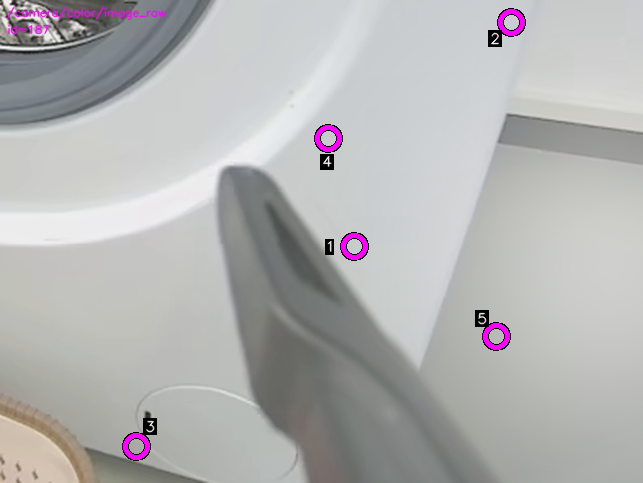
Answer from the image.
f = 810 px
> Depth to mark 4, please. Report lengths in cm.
43.1 cm.
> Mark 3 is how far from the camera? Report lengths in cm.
62.6 cm.
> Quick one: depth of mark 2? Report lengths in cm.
38.6 cm.
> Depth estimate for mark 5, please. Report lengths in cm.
87.2 cm.
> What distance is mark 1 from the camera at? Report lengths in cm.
47.6 cm.
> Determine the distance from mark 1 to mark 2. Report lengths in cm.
14.7 cm.
